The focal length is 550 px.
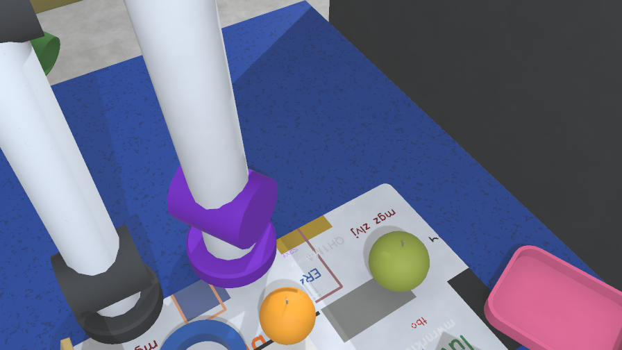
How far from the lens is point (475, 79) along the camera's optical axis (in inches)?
38.13

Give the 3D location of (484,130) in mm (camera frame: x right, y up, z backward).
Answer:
(313, 81, -1002)

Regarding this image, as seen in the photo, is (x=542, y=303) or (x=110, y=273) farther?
(x=542, y=303)

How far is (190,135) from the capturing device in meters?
0.563

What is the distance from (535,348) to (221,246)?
0.431 meters

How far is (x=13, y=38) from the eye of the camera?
1.538ft

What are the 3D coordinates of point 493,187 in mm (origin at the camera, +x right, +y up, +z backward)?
(297, -20, -902)

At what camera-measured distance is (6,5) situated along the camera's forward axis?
44.4cm

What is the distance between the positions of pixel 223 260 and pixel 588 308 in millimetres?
505

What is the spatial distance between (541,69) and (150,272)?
2.097 feet

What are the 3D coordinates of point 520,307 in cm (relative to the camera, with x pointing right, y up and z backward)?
(28.7, -18.1, -76.1)

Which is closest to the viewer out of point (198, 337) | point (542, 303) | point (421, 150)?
point (198, 337)

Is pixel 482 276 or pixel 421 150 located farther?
pixel 421 150

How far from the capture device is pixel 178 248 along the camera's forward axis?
32.29 inches

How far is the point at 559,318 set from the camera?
29.58 inches

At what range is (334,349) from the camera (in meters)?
0.723

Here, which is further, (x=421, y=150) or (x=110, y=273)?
(x=421, y=150)

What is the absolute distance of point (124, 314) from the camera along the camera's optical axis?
71.4 centimetres

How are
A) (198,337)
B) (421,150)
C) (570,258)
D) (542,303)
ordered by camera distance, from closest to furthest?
(198,337) → (542,303) → (570,258) → (421,150)

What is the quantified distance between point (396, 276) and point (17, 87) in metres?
0.488

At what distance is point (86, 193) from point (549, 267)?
63.1 centimetres

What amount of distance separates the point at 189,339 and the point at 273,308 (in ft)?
0.391

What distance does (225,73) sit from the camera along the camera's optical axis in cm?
53.4
